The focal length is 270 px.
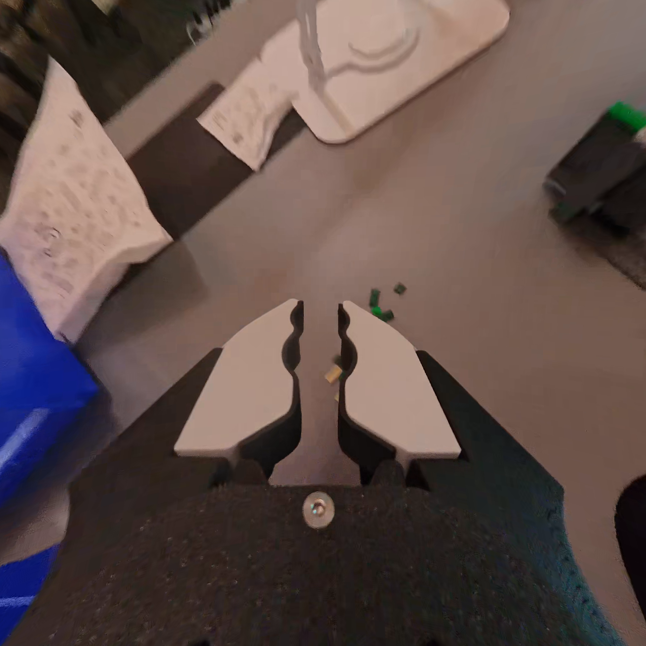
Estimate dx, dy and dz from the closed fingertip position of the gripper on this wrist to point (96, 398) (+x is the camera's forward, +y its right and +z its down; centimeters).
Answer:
(14.0, -23.7, 8.8)

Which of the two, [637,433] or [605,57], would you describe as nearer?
[637,433]

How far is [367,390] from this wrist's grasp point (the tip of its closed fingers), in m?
0.072

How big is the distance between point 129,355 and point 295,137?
29.4 cm

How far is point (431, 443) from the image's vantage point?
0.213 feet

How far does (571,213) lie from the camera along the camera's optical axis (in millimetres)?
223

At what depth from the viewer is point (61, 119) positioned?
251 millimetres

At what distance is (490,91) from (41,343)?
0.498 meters

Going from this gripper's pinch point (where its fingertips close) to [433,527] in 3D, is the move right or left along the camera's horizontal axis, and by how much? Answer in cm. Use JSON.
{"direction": "right", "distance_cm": 2.0}

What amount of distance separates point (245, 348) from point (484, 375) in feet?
0.700

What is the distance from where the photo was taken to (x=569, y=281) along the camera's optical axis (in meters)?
0.228

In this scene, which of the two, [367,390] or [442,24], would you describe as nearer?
[367,390]

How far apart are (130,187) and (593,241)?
0.396 metres

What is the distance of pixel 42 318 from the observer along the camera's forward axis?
0.287 metres

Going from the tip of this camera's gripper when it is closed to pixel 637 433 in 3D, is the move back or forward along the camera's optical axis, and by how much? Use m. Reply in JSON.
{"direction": "forward", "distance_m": 0.060}

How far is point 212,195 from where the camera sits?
0.300m

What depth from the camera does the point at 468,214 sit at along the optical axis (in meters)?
0.250

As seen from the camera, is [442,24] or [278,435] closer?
[278,435]

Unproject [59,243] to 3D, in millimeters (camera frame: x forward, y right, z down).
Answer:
(262, -255, -77)

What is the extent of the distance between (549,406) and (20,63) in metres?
2.621

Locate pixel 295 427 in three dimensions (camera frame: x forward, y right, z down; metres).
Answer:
(0.075, -0.008, 0.029)

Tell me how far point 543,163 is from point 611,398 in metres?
0.208

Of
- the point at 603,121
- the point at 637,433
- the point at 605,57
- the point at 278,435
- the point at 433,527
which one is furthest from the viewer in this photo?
the point at 605,57

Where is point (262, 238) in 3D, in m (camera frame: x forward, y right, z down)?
(0.282, -0.063, -0.088)

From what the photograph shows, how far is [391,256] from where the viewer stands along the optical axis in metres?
0.257

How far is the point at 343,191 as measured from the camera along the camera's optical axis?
0.902 feet

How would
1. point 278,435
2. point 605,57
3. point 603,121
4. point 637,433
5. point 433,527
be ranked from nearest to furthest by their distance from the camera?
point 433,527 < point 278,435 < point 603,121 < point 637,433 < point 605,57
